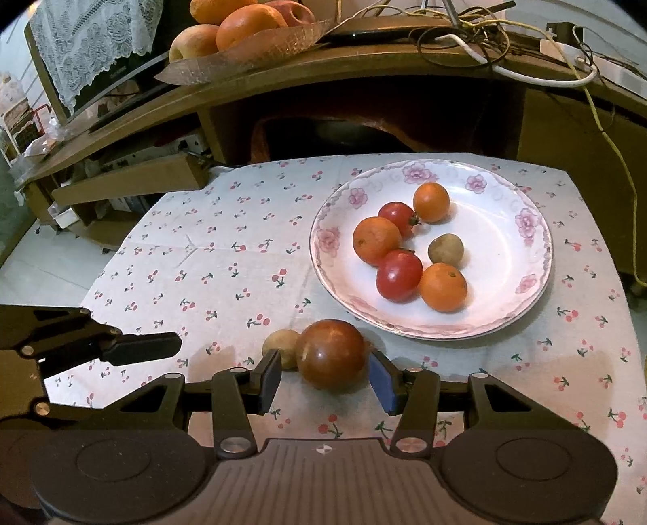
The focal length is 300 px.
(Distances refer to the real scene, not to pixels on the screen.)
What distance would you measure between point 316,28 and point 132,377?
0.405 meters

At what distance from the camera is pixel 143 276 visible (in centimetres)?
29.2

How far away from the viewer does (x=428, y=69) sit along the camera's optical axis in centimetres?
23.0

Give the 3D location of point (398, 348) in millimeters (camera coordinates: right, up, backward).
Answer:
(46, -41, -186)

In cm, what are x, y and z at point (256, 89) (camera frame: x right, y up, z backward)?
(-8.0, 22.5, -28.4)

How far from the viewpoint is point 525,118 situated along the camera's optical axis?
0.238 meters

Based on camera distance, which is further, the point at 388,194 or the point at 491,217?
the point at 388,194

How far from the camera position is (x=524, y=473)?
4.0cm

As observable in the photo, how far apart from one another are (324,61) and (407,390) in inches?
12.14

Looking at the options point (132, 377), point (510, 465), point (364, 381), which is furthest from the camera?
point (132, 377)

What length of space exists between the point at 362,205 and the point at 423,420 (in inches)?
8.47

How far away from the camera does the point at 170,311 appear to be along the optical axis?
0.251m

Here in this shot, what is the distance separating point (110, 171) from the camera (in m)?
0.434

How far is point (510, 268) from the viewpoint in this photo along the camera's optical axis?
0.188m

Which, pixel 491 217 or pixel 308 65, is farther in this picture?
pixel 308 65

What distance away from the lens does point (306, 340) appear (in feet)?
0.493

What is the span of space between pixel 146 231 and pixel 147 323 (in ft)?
0.535

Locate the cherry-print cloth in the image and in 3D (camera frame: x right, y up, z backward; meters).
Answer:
[210,259], at (-0.114, 0.026, -0.282)
